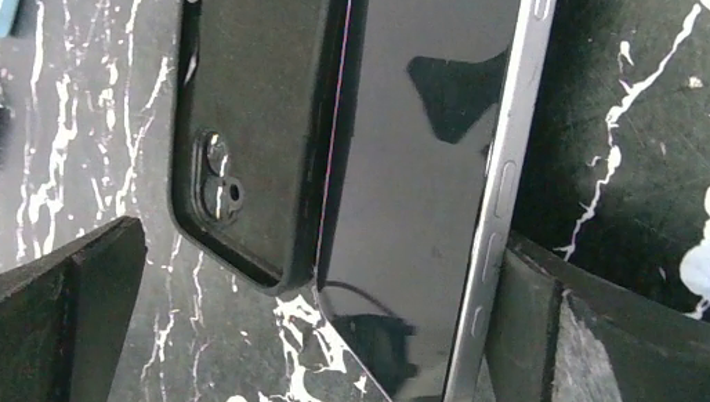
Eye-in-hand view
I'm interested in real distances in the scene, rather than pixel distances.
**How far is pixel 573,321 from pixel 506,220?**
4.3 cm

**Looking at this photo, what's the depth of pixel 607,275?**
13.5 cm

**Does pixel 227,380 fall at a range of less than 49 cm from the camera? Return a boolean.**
true

